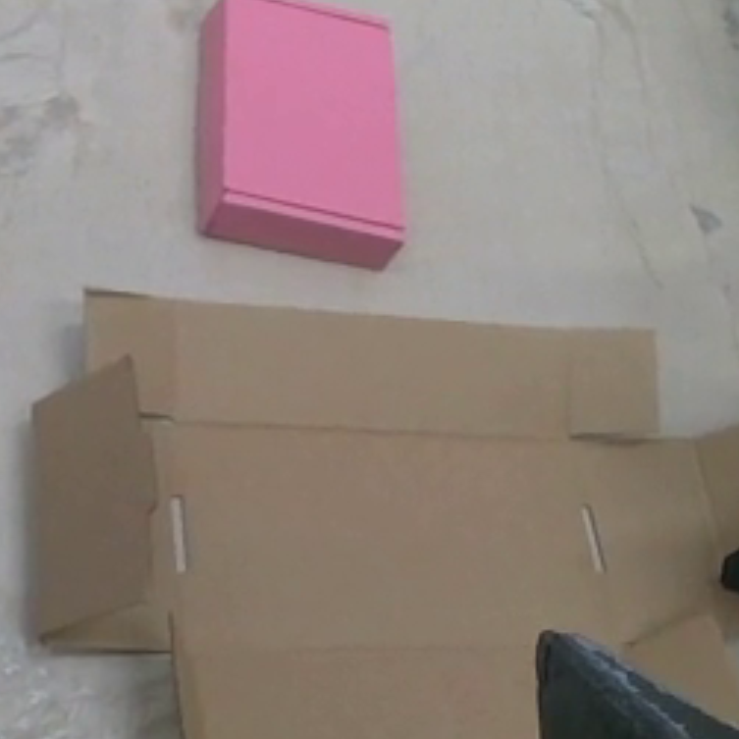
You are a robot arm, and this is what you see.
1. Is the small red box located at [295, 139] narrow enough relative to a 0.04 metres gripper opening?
no
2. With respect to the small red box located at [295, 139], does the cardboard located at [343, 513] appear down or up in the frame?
down
